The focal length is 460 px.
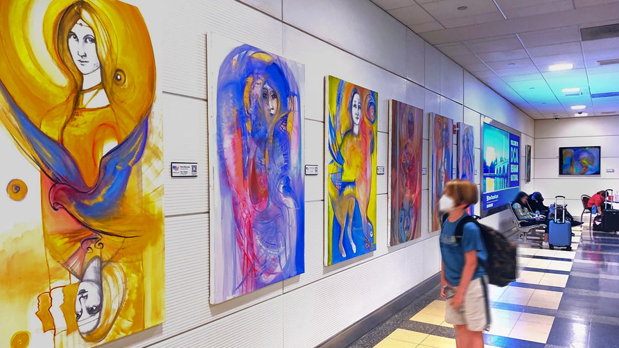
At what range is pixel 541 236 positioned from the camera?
1276 centimetres

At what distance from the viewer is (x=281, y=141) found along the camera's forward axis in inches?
140

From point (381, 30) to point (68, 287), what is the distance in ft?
14.3

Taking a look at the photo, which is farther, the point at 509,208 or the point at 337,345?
the point at 509,208

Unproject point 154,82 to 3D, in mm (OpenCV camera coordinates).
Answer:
(-853, -507, 2531)

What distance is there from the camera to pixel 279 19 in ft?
11.9

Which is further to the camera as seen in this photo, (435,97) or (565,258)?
(565,258)

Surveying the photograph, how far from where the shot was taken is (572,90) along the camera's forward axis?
37.0 ft

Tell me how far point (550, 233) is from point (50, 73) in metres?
11.1

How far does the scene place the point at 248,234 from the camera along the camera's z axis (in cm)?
322

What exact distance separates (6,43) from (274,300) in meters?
2.47

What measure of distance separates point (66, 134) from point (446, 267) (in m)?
2.58

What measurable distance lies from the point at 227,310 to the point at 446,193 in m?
1.73

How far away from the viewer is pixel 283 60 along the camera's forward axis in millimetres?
3560

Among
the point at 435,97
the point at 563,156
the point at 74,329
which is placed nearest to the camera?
the point at 74,329

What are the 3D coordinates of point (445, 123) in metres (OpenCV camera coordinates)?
(2.19, -0.81, 7.38)

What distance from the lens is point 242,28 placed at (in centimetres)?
324

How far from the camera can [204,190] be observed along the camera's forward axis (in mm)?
2893

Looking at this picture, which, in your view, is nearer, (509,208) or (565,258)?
(565,258)

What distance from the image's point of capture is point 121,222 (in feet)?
7.70

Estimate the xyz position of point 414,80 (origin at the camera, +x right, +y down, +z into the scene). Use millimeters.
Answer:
(1452, -1294, 6324)

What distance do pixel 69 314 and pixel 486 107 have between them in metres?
10.0

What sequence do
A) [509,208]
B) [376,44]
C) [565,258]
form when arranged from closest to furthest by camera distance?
[376,44]
[565,258]
[509,208]
